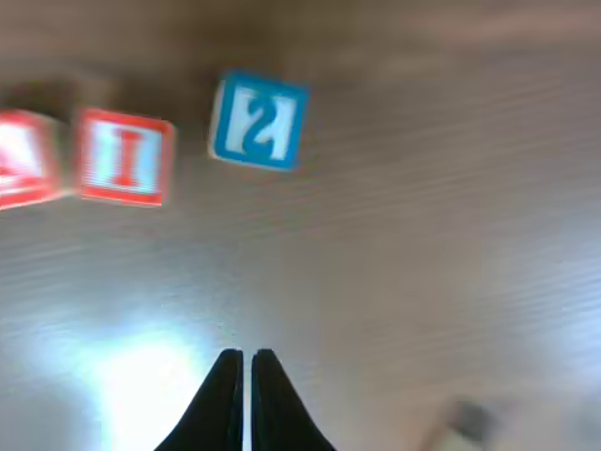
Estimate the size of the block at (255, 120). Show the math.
Real size ≈ 3.1 cm
Endpoints: (213, 114), (300, 128)
Apparent size = √((300 − 213)² + (128 − 114)²) = 88 px
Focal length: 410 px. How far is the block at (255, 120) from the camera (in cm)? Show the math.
Depth = focal length × real size ÷ apparent size = 410 × 3.1 ÷ 88 = 14.4 cm
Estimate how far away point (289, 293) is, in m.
0.19
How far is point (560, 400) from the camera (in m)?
0.23
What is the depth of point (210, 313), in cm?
18.4
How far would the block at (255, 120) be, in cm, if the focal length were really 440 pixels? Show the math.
Depth = focal length × real size ÷ apparent size = 440 × 3.1 ÷ 88 = 15.5 cm
